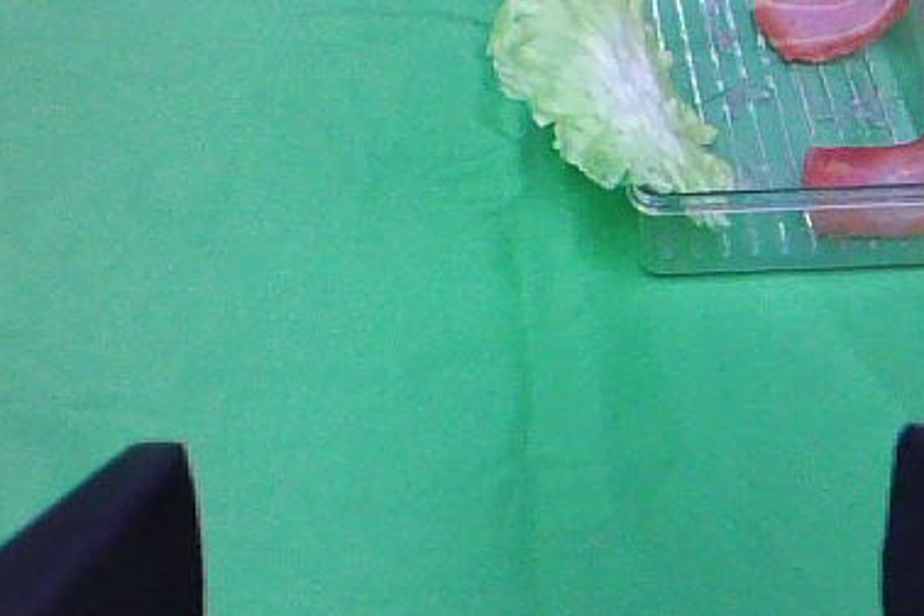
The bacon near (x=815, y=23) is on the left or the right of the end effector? right
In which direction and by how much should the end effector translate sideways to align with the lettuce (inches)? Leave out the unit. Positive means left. -0.8
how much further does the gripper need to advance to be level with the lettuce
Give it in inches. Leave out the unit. 12.8
